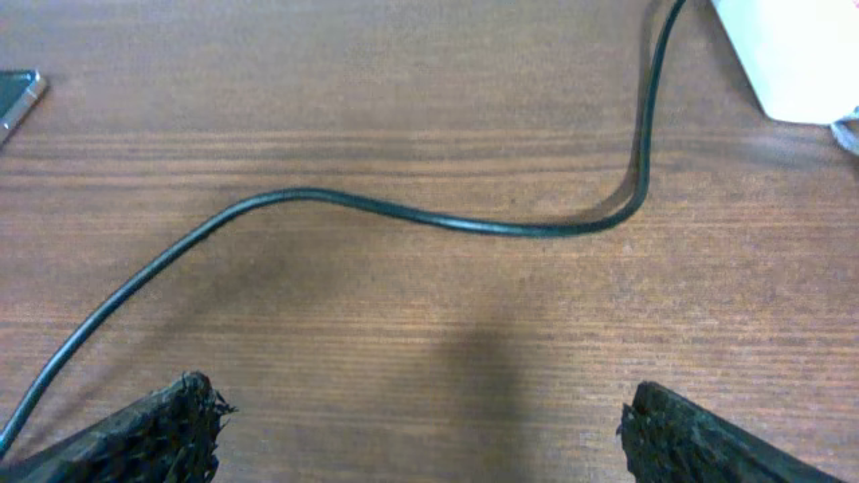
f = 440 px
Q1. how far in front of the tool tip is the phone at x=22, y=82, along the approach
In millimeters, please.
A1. The phone at x=22, y=82: 191 mm.

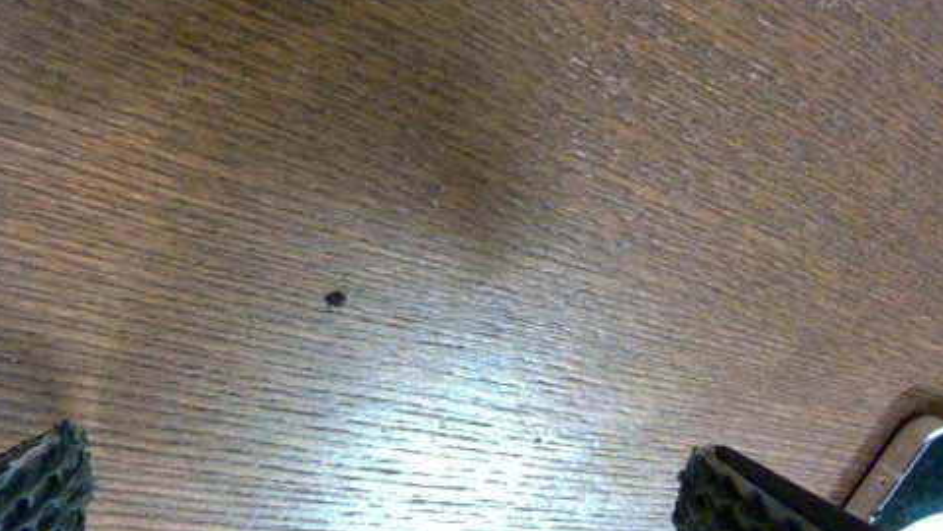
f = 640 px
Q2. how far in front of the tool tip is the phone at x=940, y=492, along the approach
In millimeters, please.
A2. The phone at x=940, y=492: 52 mm.

